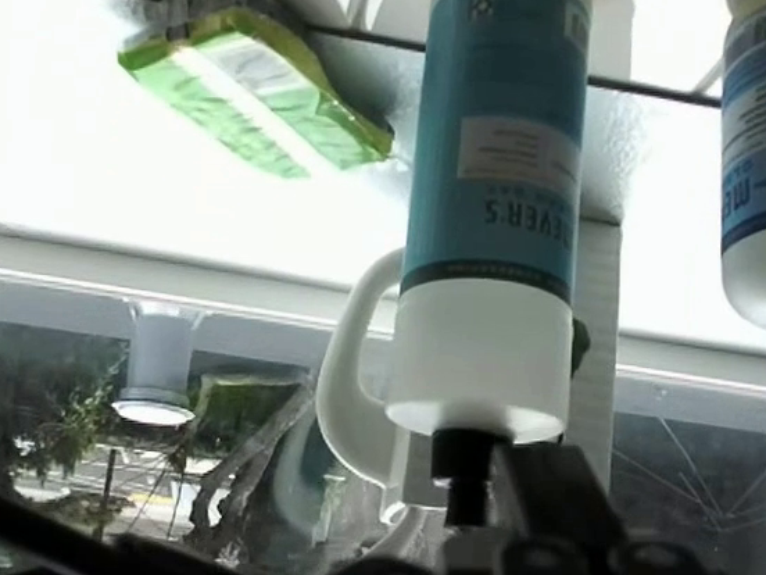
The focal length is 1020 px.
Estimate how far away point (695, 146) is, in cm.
48.0
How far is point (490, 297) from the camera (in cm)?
32.4
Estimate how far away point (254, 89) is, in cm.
43.1
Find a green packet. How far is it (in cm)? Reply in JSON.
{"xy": [257, 90], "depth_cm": 43.1}
